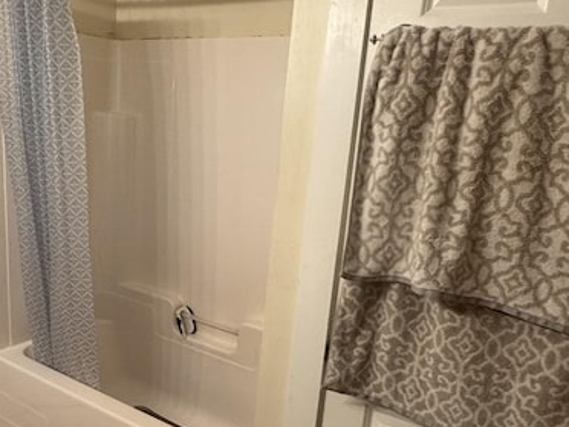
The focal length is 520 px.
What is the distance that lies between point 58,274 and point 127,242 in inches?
27.7

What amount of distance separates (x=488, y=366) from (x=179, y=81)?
1861mm

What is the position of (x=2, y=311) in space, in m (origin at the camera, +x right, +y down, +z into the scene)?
(-1.22, 0.42, 2.10)

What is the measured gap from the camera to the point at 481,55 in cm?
99

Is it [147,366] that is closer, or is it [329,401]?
[329,401]

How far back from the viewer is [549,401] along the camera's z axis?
3.26 ft

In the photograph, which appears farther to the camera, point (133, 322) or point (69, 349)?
point (133, 322)

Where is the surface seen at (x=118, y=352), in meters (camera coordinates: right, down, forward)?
(-0.85, 0.72, 2.53)

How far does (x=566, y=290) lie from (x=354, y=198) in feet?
1.36

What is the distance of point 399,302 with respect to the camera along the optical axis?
1.11 metres

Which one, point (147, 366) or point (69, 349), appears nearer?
point (69, 349)

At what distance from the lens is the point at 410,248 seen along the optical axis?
1071 mm

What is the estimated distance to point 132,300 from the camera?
2548mm

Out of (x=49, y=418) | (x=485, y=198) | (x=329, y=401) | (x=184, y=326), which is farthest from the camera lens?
(x=184, y=326)

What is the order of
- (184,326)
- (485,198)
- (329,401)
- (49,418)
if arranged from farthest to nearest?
1. (184,326)
2. (49,418)
3. (329,401)
4. (485,198)

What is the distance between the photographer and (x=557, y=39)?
3.13 feet

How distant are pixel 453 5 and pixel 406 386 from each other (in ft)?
2.52

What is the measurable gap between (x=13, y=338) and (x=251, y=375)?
1.07 meters

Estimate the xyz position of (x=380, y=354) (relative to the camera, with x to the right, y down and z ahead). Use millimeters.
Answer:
(205, 309, 1132)

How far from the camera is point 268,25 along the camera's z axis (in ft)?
7.24

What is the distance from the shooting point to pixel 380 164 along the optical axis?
3.49 ft

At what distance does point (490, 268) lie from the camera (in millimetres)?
1008

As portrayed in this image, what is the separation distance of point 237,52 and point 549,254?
1641 millimetres
